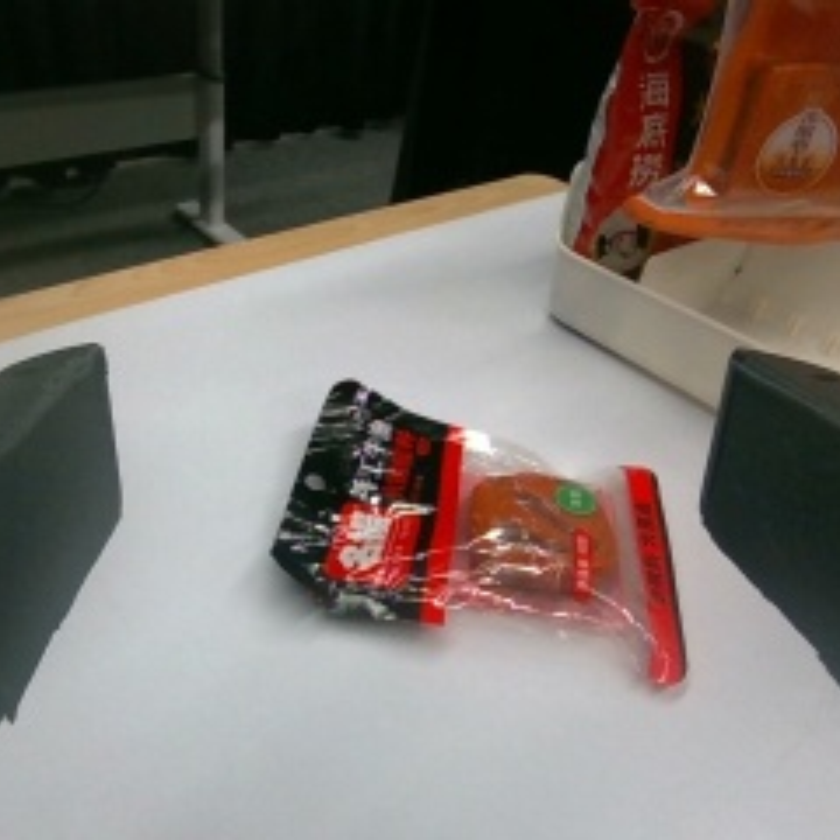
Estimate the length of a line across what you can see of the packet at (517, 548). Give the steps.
Physical span ≈ 15.5 cm
Opposite edges: (296, 483), (675, 596)
Apparent span = √((675 − 296)² + (596 − 483)²) = 395 px
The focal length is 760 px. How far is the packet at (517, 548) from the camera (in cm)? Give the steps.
Depth = focal length × physical span ÷ apparent span = 760 × 15.5 ÷ 395 = 29.8 cm
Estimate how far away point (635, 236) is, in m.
0.426
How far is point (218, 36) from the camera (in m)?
1.677
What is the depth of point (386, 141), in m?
2.749
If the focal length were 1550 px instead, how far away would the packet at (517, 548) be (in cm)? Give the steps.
Depth = focal length × physical span ÷ apparent span = 1550 × 15.5 ÷ 395 = 60.8 cm
